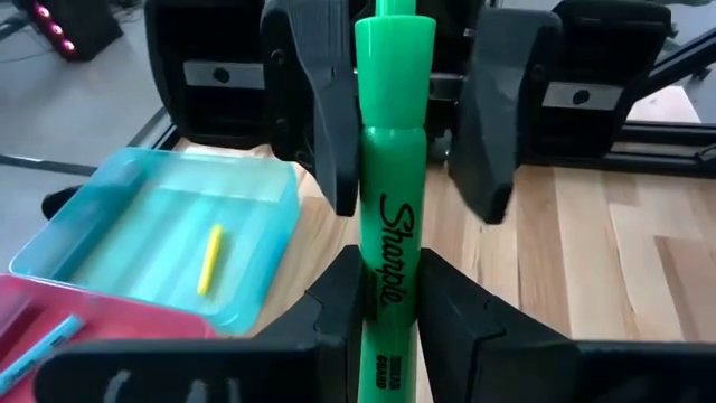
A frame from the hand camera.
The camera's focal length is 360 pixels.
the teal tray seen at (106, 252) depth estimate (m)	0.438
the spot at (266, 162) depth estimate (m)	0.425
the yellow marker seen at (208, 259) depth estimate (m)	0.406
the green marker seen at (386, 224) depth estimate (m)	0.085
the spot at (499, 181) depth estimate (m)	0.080
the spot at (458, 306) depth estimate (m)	0.070
